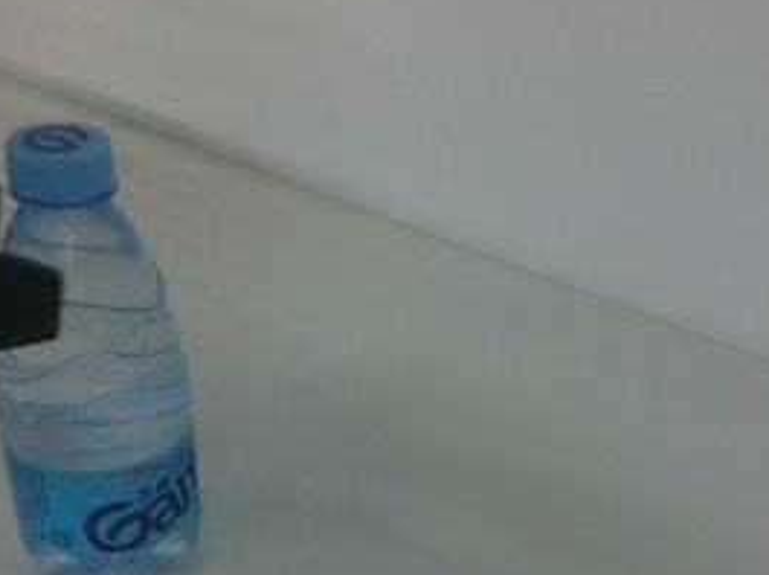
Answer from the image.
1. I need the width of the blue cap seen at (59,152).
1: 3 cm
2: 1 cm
1
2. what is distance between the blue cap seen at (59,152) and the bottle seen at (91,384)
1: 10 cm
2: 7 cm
2
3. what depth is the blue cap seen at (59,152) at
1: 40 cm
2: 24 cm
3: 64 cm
1
